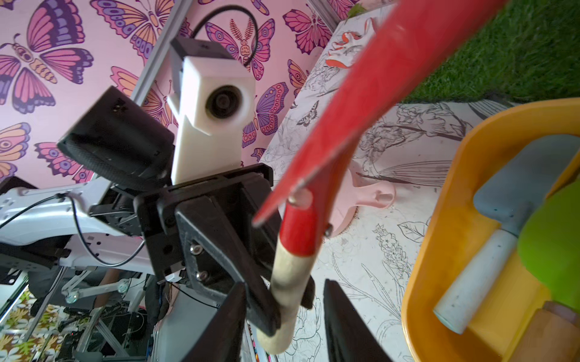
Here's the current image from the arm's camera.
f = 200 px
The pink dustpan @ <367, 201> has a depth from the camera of 0.305 m.
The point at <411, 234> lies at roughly 0.272 m from the camera.
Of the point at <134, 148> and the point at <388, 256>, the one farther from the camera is the point at <388, 256>.
